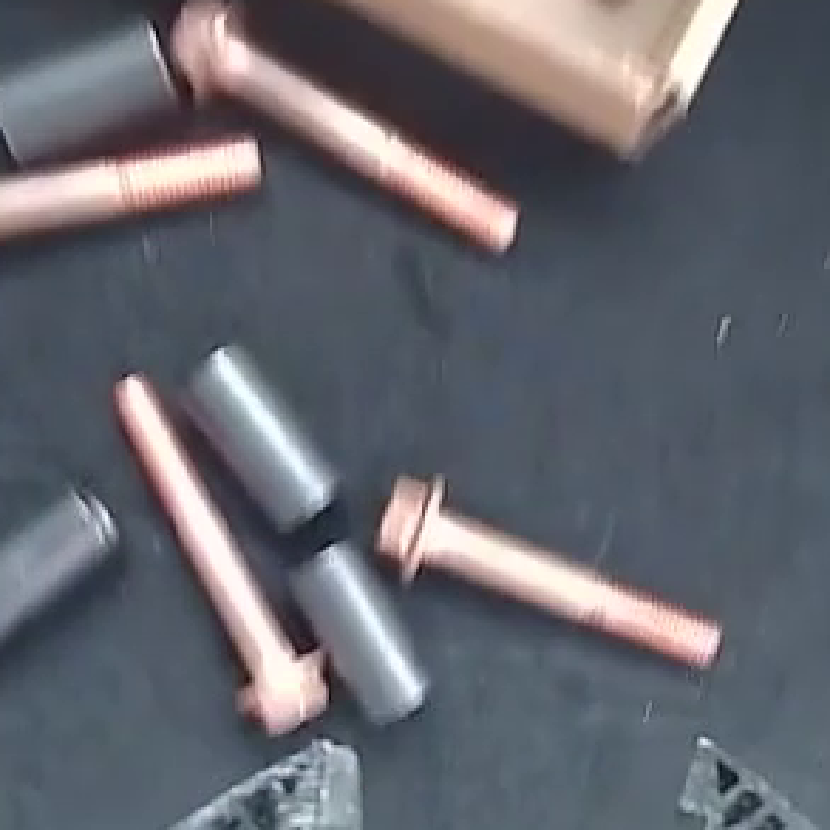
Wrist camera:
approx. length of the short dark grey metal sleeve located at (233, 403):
3.7cm.
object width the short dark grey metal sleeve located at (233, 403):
1.6cm.
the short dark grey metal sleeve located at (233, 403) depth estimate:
25.4cm.
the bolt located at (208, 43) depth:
25.1cm.
